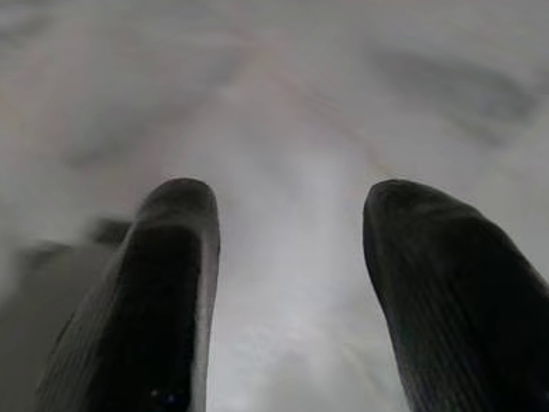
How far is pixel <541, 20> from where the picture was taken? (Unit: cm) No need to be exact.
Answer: I'd say 77 cm.
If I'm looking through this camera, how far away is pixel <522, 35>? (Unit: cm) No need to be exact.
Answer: About 76 cm.
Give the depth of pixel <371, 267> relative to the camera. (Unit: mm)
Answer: Estimated at 98 mm.
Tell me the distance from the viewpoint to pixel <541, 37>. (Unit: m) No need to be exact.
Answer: Roughly 0.76 m from the viewpoint.
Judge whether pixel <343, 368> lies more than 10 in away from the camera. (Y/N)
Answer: Y
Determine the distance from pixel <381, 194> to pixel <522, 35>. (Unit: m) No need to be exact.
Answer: 0.76 m or so.
